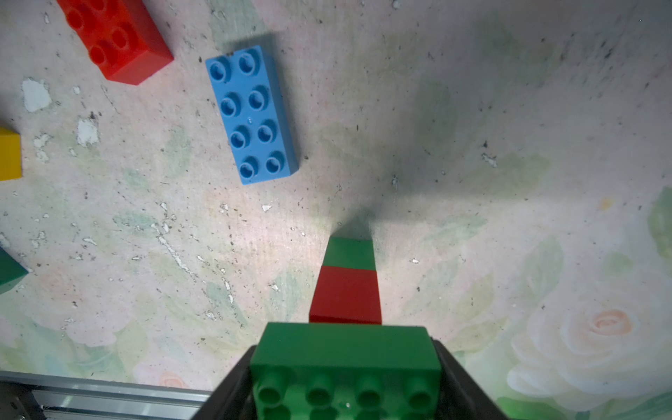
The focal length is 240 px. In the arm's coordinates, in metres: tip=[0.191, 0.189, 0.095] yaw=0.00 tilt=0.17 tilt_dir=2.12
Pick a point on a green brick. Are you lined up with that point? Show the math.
Green brick: pixel (346, 349)
Going straight down, the gripper lands at: (340, 351)
Offset right in the image: about 0.003 m
Offset up in the image: about 0.015 m
Image right, in the arm's axes = (cos(yaw), sin(yaw)) = (cos(0.00), sin(0.00)) = (1.000, 0.000)
Image up, in the arm's axes = (-sin(yaw), cos(yaw)) = (0.000, 1.000)
Move = offset right * image right + offset up * image up = 0.003 * (1.000, 0.000) + 0.015 * (0.000, 1.000) = (0.003, 0.015) m
New position = tip + move = (0.191, 0.189) + (0.003, 0.015) = (0.194, 0.204) m
Length of the move = sqrt(0.003^2 + 0.015^2) = 0.015 m
Lined up (within 0.02 m)? 0.015 < 0.02, so yes
